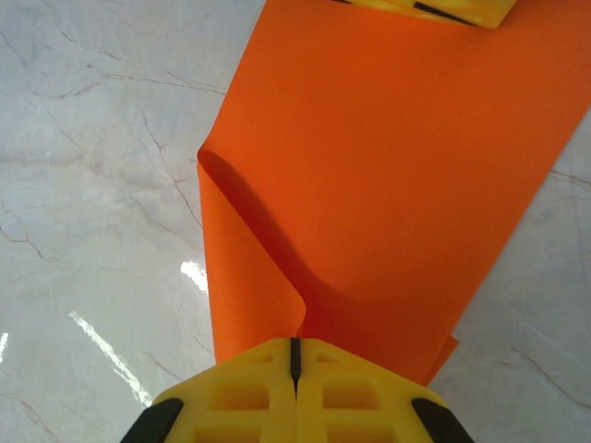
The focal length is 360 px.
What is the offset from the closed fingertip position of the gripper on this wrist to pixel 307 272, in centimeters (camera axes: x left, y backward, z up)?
(-0.3, -1.7, 2.0)

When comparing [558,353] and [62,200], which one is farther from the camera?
[62,200]

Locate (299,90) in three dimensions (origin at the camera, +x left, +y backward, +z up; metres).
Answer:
(-0.003, -0.111, 0.040)

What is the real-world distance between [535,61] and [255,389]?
0.101 meters

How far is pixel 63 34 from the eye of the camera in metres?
0.149

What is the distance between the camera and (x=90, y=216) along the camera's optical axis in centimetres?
14.4

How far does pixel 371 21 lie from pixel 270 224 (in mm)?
66

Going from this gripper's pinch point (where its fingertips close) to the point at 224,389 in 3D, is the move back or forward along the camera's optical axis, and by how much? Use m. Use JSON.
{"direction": "back", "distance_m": 0.023}

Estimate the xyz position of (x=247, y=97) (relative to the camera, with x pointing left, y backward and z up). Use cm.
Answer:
(1.4, -11.8, 4.1)

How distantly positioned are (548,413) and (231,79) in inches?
5.14

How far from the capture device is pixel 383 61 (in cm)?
10.2

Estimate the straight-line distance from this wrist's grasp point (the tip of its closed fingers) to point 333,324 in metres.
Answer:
0.019

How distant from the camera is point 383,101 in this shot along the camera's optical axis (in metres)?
0.102

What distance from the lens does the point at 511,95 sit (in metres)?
0.091

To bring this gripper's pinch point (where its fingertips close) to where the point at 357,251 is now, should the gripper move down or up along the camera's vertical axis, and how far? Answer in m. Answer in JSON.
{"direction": "up", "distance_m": 0.027}

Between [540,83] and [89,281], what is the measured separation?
16.4 cm

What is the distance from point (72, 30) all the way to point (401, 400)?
0.175 meters

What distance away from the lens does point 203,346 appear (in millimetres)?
126

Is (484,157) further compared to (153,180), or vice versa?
(153,180)

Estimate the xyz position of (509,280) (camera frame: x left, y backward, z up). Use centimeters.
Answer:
(-5.6, -9.2, -1.5)

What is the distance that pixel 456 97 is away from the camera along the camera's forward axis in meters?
0.095

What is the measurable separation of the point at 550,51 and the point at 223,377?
10.7 centimetres

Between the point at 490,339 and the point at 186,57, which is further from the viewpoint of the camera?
the point at 186,57

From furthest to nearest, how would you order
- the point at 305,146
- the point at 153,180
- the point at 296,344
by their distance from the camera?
the point at 153,180 → the point at 305,146 → the point at 296,344

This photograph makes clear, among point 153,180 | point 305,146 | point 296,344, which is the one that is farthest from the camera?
point 153,180

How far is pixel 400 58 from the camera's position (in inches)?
3.95

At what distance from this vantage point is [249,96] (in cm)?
11.8
